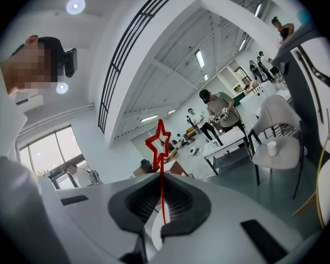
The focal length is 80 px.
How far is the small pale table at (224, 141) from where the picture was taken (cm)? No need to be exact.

Around 109 cm.

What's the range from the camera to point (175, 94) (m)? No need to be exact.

The depth is 4.06 m.

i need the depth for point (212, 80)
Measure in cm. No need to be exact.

422 cm or so.

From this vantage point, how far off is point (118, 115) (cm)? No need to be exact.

Maybe 207 cm.

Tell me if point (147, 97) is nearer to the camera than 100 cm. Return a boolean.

false

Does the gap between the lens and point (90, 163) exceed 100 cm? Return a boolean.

true

